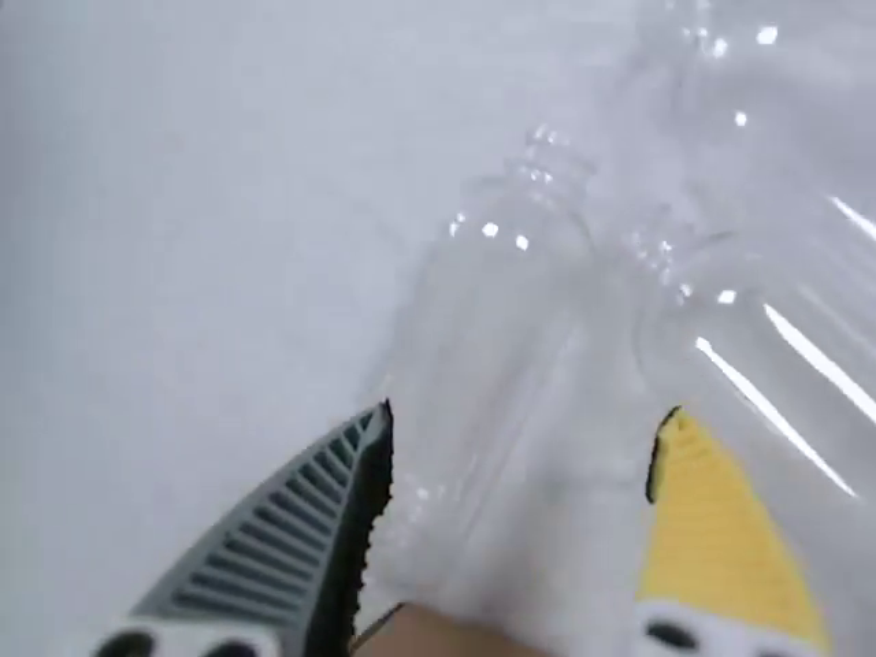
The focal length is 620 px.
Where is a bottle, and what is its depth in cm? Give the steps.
Location: (487, 318)
Edges: (398, 323), (538, 392)
Apparent size = √((538 - 398)² + (392 - 323)²) = 156 px
Actual size ≈ 4.4 cm
Distance = focal length × actual size / apparent size = 620 × 4.4 / 156 = 17.5 cm
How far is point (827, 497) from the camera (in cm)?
14.7
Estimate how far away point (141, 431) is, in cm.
19.9
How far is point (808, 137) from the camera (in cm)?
15.4
